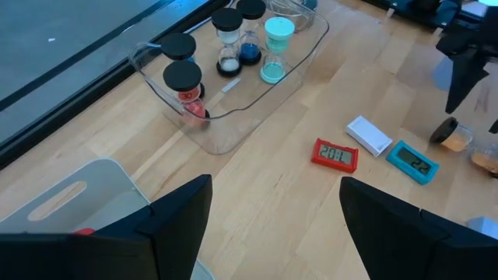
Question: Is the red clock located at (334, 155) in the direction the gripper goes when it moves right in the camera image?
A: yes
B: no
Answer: A

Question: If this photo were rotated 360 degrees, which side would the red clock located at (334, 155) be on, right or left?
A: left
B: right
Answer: B

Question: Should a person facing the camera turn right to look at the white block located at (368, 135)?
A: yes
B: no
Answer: B

